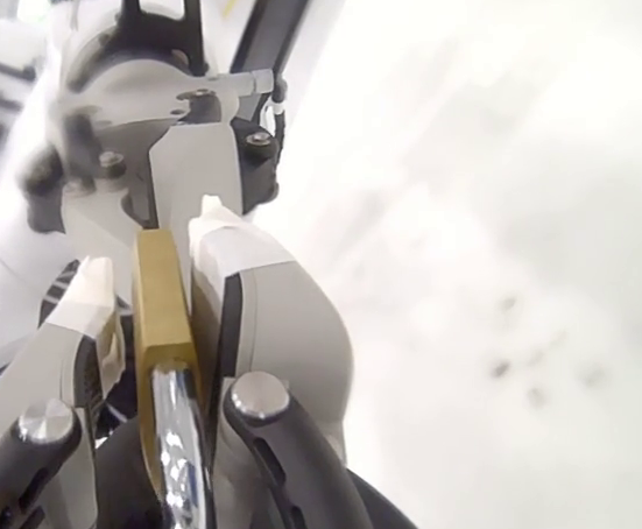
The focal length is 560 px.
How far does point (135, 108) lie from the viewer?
0.20 m

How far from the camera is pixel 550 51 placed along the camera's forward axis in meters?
0.34

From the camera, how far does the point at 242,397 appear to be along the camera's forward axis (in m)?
0.09

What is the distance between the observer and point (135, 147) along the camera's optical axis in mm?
188

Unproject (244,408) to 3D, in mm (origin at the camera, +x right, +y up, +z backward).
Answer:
(-12, -22, -85)

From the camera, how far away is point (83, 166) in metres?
0.18

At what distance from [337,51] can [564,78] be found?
0.29 meters

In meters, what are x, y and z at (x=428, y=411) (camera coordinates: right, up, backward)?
(0.058, -0.082, -0.340)

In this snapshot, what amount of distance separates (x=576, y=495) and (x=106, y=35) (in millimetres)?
284

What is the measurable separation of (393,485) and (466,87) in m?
0.25

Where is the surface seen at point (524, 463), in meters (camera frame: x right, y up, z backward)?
(0.090, -0.090, -0.282)

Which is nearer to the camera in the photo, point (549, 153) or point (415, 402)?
point (549, 153)

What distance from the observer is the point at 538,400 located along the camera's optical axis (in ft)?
0.94

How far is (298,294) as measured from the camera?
98 mm

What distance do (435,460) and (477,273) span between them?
0.10 meters

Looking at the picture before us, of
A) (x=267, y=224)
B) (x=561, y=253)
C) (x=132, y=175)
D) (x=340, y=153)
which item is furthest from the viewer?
(x=267, y=224)

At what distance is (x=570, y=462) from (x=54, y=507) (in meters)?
0.24

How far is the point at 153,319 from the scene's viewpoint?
0.11 m

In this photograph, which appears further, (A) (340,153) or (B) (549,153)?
(A) (340,153)

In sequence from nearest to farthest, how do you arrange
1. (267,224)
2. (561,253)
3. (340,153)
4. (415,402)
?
(561,253), (415,402), (340,153), (267,224)

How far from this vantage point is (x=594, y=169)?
0.973ft

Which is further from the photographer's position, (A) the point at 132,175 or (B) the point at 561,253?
(B) the point at 561,253

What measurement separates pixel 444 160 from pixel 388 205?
5.4 centimetres
